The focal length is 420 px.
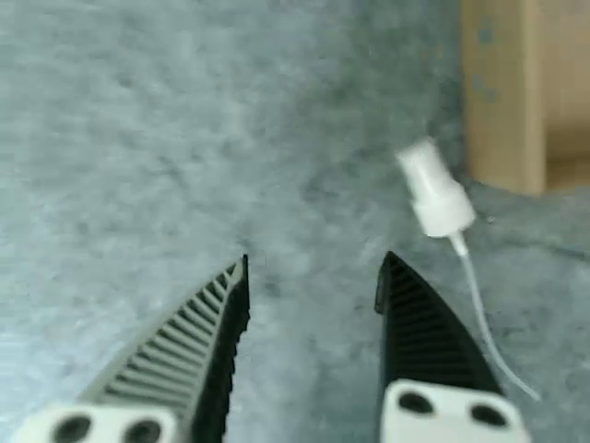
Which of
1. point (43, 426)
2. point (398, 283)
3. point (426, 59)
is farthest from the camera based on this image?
point (426, 59)

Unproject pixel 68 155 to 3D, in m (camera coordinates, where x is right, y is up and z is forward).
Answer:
(-0.102, 0.032, 0.188)

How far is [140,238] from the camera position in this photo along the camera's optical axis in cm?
19.5

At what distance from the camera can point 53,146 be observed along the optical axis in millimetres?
187

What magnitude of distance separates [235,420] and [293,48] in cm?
18.4

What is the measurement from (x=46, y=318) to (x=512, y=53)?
0.759 ft

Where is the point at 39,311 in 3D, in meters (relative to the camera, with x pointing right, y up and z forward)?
(-0.126, -0.042, 0.205)

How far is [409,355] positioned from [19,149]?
0.188 metres

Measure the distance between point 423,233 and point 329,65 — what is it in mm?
86

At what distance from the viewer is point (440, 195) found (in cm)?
18.0

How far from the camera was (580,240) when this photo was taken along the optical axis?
0.193 metres

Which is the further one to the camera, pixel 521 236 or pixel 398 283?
pixel 521 236

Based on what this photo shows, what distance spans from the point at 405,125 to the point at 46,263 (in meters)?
0.179

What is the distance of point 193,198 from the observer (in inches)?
7.50

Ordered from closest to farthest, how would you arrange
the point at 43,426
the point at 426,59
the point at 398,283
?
the point at 43,426 < the point at 398,283 < the point at 426,59

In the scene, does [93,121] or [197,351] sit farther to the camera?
[93,121]

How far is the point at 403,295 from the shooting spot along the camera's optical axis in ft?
0.365

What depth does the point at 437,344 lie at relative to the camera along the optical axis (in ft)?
0.304

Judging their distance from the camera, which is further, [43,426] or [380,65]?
[380,65]

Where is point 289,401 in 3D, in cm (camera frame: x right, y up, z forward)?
(-0.3, -9.1, 21.5)

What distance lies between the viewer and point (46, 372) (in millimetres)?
214

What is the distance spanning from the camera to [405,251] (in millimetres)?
194

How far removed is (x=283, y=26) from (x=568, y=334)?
0.197m
